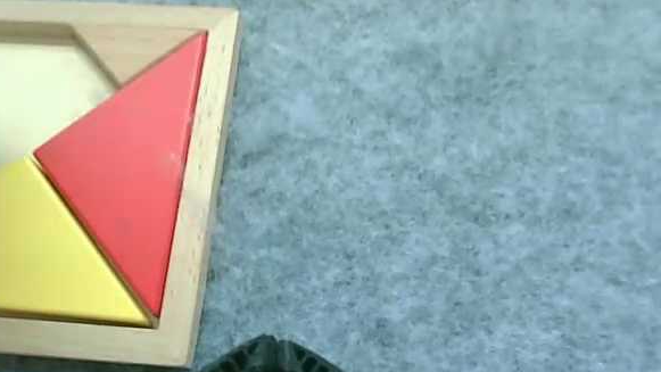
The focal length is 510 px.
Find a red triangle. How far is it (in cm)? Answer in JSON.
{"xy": [116, 163], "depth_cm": 15.7}
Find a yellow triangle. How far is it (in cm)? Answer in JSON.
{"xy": [13, 253], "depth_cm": 15.0}
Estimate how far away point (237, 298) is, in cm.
15.3
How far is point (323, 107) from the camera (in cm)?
17.1
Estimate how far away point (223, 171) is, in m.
0.17
